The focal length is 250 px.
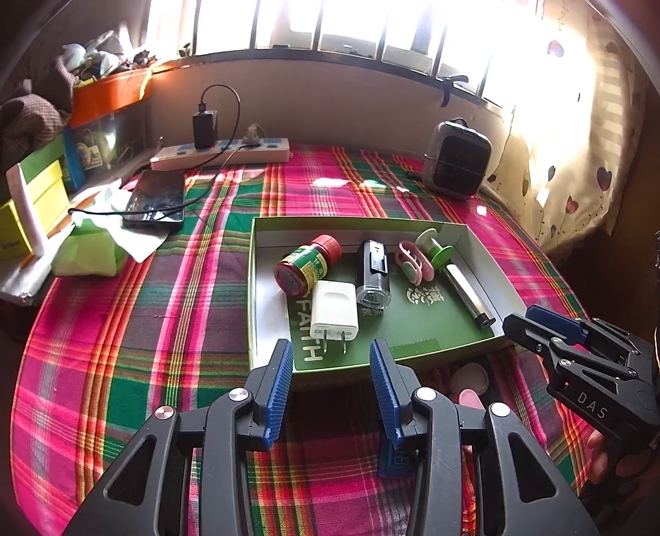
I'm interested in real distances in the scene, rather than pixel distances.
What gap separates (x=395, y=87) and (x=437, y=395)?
1.967 ft

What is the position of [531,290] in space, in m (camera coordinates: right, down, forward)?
(0.275, 0.013, 0.266)

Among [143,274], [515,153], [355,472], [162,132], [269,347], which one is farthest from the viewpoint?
[515,153]

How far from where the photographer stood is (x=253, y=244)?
0.665ft

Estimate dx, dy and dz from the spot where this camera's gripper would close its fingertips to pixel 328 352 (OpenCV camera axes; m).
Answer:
(0.000, 0.016, 0.043)

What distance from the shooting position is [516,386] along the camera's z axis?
16.9cm

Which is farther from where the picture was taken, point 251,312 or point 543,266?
point 543,266

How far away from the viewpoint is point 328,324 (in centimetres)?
16.7

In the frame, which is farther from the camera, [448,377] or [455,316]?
[455,316]

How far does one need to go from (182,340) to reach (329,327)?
110 millimetres

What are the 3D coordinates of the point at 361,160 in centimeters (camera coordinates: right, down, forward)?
(6.4, -23.7, 46.2)

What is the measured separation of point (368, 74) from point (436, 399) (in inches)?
23.39

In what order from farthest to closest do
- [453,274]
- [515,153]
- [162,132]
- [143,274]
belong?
[515,153] → [162,132] → [453,274] → [143,274]

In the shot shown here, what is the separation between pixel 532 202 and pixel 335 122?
52.4cm

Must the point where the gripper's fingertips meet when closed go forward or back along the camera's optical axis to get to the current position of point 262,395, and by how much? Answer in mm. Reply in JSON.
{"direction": "back", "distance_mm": 52}

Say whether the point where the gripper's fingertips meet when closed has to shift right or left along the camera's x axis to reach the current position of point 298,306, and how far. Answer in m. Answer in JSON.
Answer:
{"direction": "left", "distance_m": 0.024}

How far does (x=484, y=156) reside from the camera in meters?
0.342

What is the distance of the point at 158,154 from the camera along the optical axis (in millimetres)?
346

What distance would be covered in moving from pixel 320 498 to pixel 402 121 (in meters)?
0.650

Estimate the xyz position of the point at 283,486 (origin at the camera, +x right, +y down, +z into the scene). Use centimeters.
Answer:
(-2.6, 11.9, 10.9)

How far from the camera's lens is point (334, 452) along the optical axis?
0.421ft

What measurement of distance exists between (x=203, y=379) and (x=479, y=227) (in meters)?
0.413

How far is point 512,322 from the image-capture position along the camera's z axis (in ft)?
0.475

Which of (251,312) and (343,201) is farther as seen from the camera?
(343,201)

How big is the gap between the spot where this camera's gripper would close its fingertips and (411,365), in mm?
60

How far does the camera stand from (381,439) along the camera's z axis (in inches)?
5.31

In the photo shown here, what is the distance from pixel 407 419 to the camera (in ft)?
0.230
